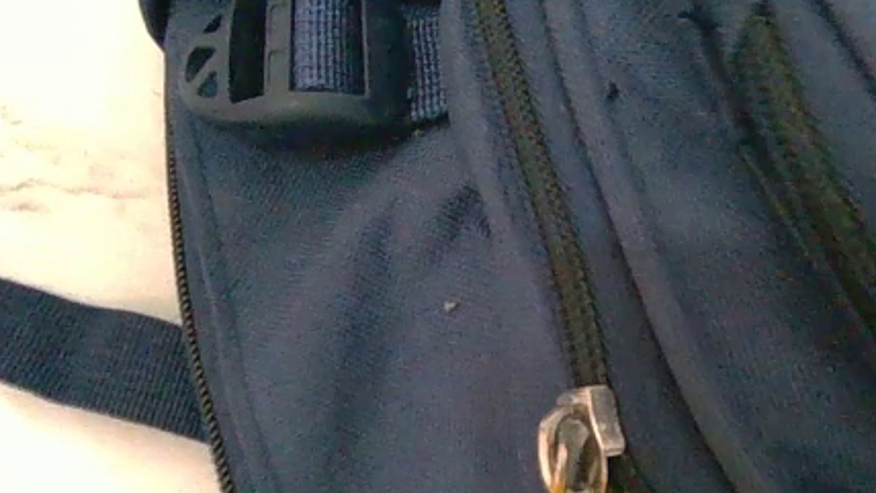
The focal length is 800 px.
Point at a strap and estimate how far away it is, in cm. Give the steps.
Location: (105, 361)
Edge pixels: (11, 384), (49, 295)
Size in pixels = sqrt((49 - 11)^2 + (384 - 295)^2) = 97 px
Physical size ≈ 2.1 cm
Depth = focal length * physical size / size in pixels = 800 * 2.1 / 97 = 17.3 cm
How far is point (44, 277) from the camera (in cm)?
18.1
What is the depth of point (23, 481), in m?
0.173
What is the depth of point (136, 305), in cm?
18.4
